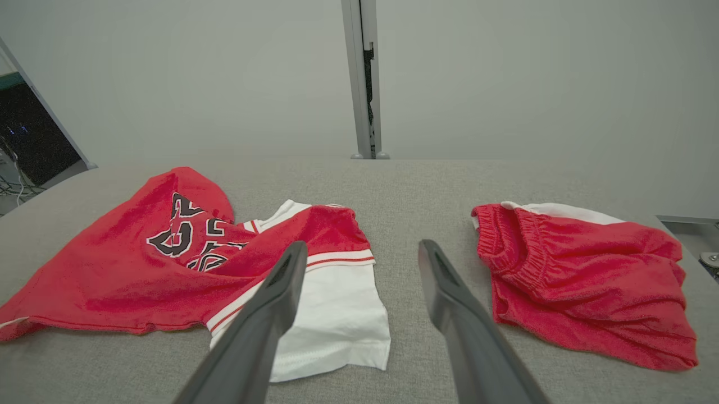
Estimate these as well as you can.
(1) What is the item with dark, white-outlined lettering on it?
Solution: It is a red and white garment.
(2) Report the depth value at the surface at (210, 296). Answer in m.
Solution: 0.25 meters
(3) Checking: how far is the surface at (418, 218) from my camera right now, in m?
Solution: 0.33 meters
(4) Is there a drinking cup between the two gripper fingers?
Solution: No, there is not.
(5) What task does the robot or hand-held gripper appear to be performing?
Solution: Handling or folding clothes.
